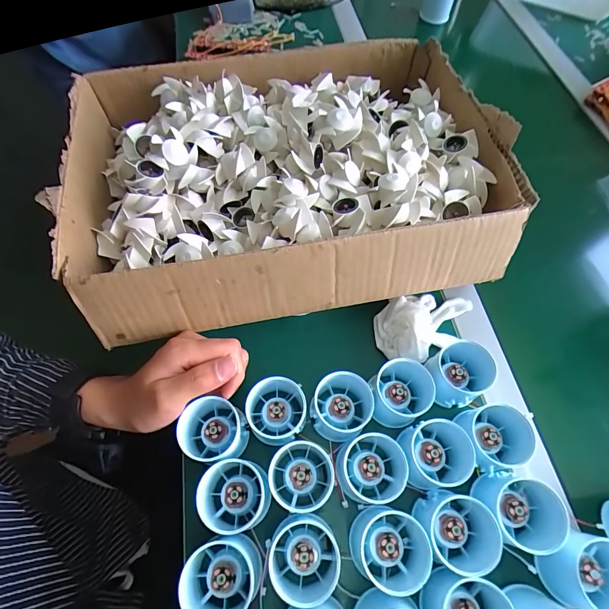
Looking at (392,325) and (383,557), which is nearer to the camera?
(383,557)

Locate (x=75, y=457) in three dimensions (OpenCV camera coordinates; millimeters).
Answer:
(-306, 205, 479)

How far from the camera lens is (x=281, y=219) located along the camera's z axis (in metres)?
0.32

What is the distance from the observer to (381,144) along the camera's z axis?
344mm

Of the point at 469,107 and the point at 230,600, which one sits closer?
the point at 230,600

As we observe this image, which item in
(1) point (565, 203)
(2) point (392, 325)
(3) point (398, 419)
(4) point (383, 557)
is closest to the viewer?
(4) point (383, 557)

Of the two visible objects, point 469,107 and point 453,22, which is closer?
point 469,107

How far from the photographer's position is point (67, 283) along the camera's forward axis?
0.28 meters

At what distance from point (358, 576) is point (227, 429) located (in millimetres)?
161

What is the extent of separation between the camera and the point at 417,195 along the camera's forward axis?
0.33 meters

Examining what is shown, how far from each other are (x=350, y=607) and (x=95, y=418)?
26.4 cm

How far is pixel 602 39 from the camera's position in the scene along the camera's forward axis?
0.71m

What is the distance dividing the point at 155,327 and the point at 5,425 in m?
0.18

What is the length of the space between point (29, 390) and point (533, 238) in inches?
39.16

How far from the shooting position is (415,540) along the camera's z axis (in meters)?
0.30

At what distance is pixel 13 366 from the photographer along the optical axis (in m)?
0.34

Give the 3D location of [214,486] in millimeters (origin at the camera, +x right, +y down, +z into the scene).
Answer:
(-79, 160, 314)

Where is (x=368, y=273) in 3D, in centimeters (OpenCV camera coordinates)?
(5.8, -2.8, 32.5)

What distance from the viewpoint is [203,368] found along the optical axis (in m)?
0.29

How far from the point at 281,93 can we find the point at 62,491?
55.8cm

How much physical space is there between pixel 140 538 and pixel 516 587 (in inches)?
16.46

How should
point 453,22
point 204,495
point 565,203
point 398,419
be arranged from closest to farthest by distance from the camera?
1. point 204,495
2. point 398,419
3. point 565,203
4. point 453,22

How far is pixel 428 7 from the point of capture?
69.7cm
